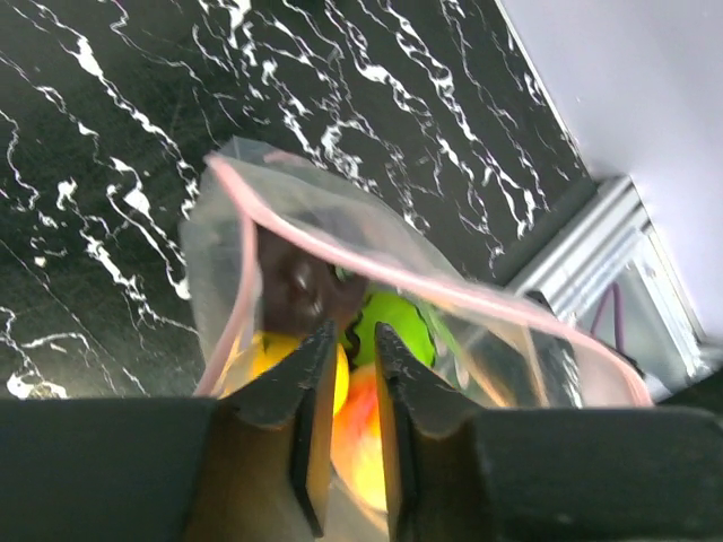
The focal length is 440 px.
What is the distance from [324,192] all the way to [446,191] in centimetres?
13.6

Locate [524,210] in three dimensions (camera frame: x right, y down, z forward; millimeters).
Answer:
(184, -74, 500)

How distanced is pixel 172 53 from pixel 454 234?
30.5 cm

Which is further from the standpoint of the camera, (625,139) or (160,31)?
(625,139)

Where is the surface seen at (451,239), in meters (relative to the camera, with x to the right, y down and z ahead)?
(0.092, -0.037, 0.461)

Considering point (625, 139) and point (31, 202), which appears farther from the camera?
point (625, 139)

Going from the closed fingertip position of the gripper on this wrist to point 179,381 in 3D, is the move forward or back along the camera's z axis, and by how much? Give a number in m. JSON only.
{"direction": "forward", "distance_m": 0.207}

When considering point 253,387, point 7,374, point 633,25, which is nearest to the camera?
point 253,387

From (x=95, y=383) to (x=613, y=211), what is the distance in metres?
0.595

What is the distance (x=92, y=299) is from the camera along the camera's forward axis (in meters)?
0.331

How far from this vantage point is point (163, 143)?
1.144ft

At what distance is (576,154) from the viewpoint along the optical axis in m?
0.546

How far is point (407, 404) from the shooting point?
0.263 feet

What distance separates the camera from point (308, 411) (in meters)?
0.076

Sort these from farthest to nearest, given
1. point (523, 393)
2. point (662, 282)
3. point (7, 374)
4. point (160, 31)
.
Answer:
1. point (662, 282)
2. point (523, 393)
3. point (160, 31)
4. point (7, 374)

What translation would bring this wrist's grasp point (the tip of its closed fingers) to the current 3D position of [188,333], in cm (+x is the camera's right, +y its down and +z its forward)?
(-14.1, 2.8, 20.9)

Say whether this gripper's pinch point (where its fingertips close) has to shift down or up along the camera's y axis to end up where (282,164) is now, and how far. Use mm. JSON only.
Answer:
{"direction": "up", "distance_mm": 116}

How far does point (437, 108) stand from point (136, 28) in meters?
0.278

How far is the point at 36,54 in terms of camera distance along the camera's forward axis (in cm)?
31.5

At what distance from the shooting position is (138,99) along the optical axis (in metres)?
0.341

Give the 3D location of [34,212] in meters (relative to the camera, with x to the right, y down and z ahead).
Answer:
(-0.238, -0.045, 0.315)

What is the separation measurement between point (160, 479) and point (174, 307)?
0.352 m

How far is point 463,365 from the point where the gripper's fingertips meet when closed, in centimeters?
30.3

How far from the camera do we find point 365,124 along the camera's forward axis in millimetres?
419

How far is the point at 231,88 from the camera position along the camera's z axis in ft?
1.210

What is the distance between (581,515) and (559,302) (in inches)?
21.14

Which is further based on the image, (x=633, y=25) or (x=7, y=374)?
(x=633, y=25)
